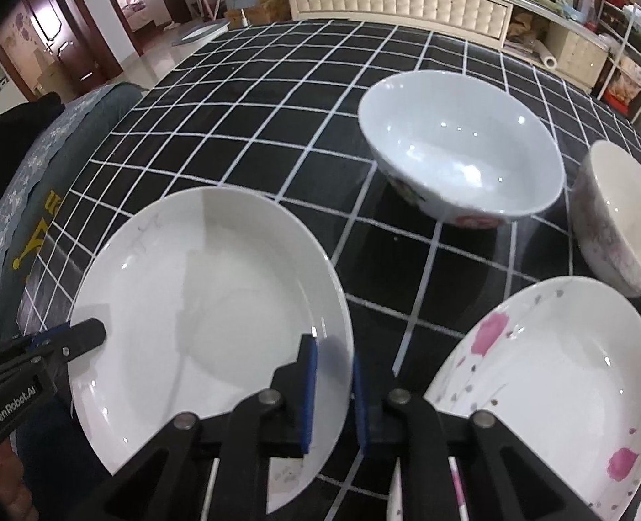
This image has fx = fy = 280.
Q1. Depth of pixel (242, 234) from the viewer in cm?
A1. 14.1 centimeters

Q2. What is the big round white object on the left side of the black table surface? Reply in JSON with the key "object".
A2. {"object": "plate"}

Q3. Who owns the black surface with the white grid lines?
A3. The photo doesn't show who owns it, so I can't tell.

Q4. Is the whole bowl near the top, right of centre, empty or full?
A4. Empty

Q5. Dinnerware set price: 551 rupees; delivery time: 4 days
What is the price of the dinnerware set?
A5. 551 rupees

